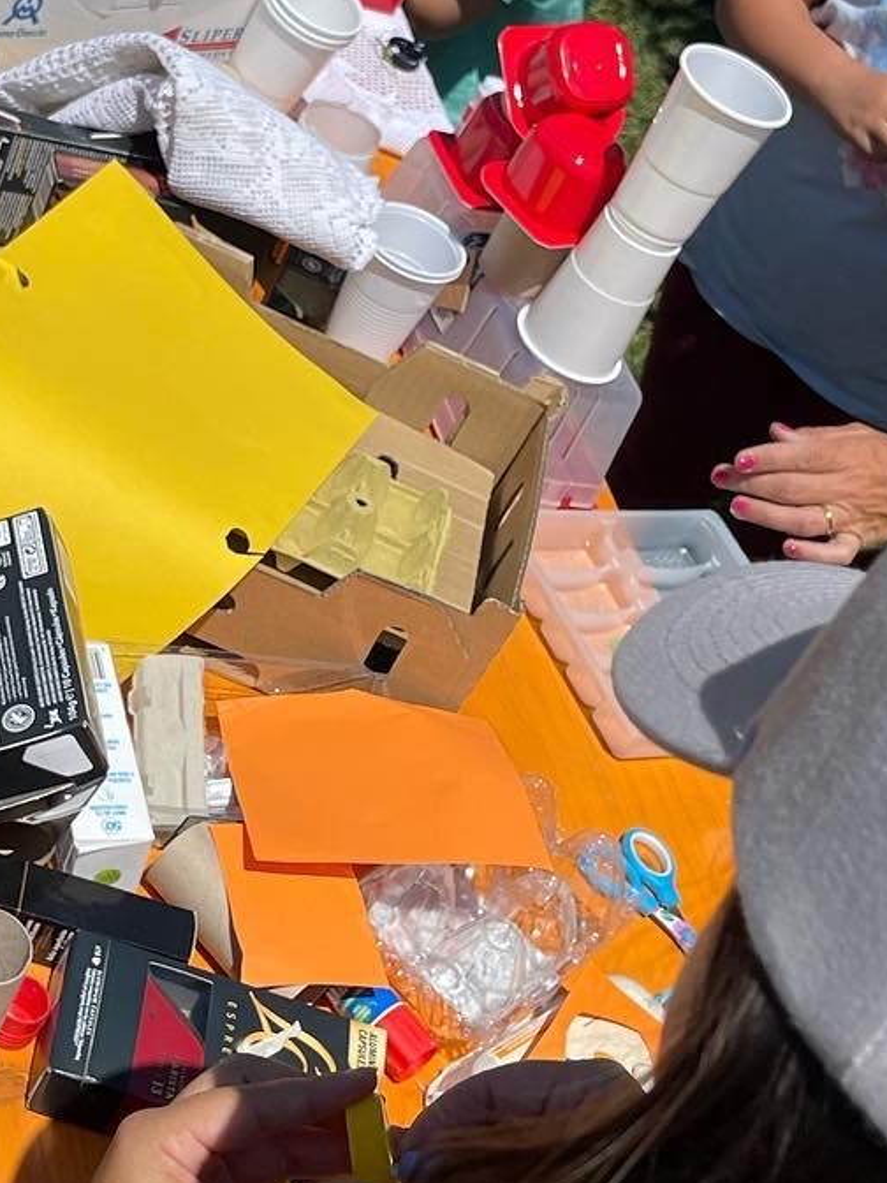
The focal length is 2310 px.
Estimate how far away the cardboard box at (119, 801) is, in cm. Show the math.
Endpoints: (107, 646), (80, 877)
Real size: about 19.4 cm
Size in pixels = sqrt((107 - 80)^2 + (877 - 646)^2) = 233 px
Depth = focal length * real size / size in pixels = 2310 * 19.4 / 233 = 192.3 cm
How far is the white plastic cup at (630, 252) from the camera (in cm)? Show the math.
Endpoints: (589, 230), (660, 283)
Real size: about 9.3 cm
Size in pixels = sqrt((660 - 589)^2 + (283 - 230)^2) = 89 px
Depth = focal length * real size / size in pixels = 2310 * 9.3 / 89 = 241.4 cm
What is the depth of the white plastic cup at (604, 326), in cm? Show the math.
Endpoints: (666, 251), (603, 384)
Real size: about 15.6 cm
Size in pixels = sqrt((666 - 603)^2 + (384 - 251)^2) = 147 px
Depth = focal length * real size / size in pixels = 2310 * 15.6 / 147 = 245.1 cm
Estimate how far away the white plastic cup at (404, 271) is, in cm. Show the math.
Endpoints: (434, 215), (366, 357)
Real size: about 16.6 cm
Size in pixels = sqrt((434 - 366)^2 + (357 - 215)^2) = 157 px
Depth = focal length * real size / size in pixels = 2310 * 16.6 / 157 = 244.2 cm
